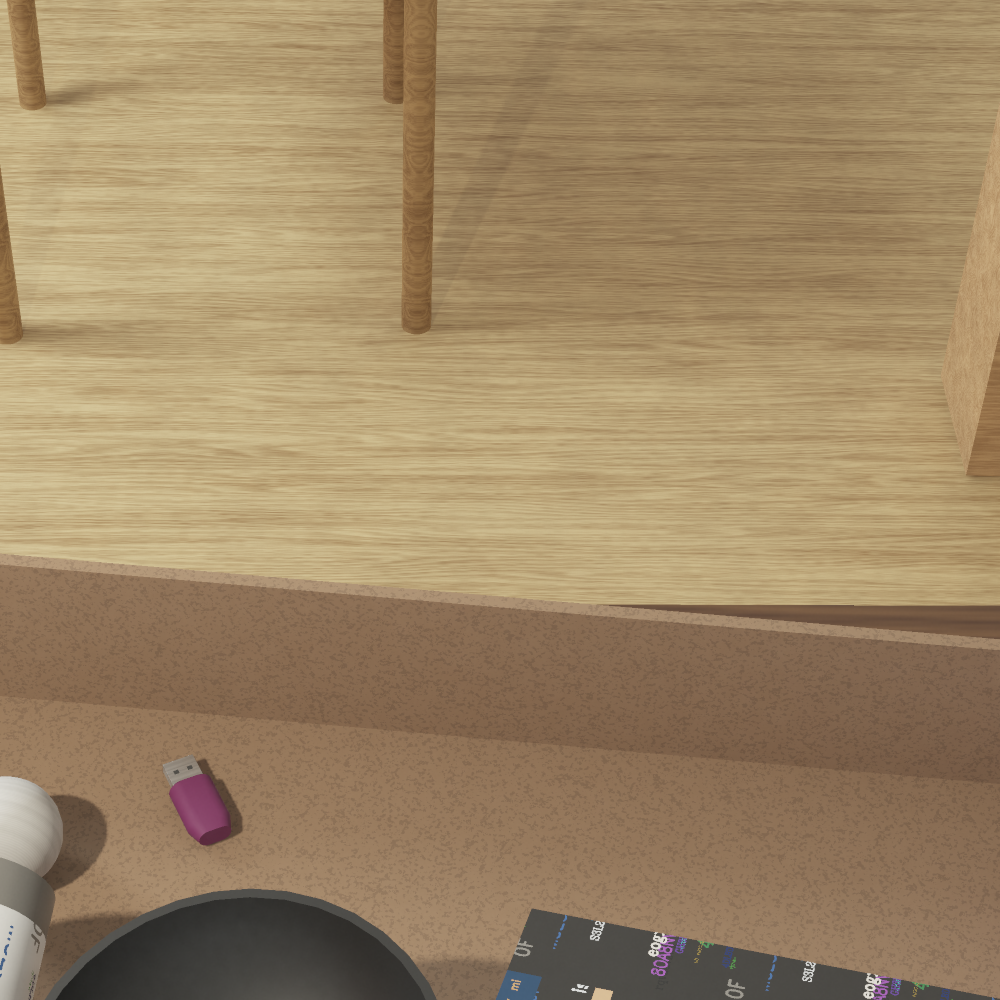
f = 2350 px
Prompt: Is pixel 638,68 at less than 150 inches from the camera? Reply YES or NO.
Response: YES

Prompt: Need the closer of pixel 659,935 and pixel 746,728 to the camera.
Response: Pixel 659,935

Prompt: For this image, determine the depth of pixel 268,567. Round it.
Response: 78 inches

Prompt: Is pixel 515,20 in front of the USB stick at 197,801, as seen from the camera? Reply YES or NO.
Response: NO

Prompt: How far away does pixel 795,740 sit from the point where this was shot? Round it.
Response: 34 inches

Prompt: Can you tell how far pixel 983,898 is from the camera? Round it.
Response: 33 inches

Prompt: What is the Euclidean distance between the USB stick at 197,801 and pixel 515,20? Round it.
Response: 74 inches

